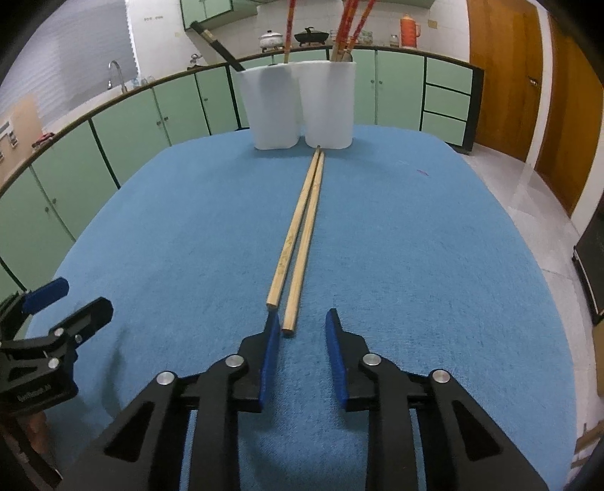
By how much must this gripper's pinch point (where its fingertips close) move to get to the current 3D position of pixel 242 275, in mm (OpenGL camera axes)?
(-41, 24, -24)

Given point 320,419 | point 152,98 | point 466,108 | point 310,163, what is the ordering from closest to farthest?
point 320,419 < point 310,163 < point 152,98 < point 466,108

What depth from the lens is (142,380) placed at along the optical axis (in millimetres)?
103

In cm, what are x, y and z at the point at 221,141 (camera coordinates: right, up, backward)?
(-14.6, 20.7, -36.2)

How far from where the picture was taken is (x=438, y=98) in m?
1.182

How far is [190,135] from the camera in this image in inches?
56.61

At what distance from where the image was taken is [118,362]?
0.110 metres

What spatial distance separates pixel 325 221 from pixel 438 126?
72.54 inches

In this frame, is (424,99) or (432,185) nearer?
(432,185)

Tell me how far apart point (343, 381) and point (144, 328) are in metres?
0.138

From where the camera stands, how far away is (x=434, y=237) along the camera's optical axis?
0.160 metres

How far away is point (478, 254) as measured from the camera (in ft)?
0.470

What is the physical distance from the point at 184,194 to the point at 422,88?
1803mm

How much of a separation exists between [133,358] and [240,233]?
5.01 inches

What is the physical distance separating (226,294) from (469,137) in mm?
2016

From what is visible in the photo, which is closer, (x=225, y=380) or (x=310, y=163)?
(x=225, y=380)

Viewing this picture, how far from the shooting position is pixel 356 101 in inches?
57.86

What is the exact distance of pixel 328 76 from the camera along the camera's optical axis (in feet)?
0.667

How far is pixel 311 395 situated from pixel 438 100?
6.302 feet

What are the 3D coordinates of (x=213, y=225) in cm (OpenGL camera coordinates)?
(-7.8, 2.8, -19.4)

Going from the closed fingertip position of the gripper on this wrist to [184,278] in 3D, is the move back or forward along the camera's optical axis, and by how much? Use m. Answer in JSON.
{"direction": "forward", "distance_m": 0.026}

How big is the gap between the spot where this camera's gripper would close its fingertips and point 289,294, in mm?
18

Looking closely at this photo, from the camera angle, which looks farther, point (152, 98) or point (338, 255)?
point (152, 98)

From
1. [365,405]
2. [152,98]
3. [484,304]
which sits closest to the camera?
[365,405]

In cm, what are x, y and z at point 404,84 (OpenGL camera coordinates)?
(74.9, 125.8, -122.2)

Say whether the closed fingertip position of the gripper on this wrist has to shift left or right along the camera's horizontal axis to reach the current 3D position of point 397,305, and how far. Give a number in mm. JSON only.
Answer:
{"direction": "right", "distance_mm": 55}

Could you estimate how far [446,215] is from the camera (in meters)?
0.175
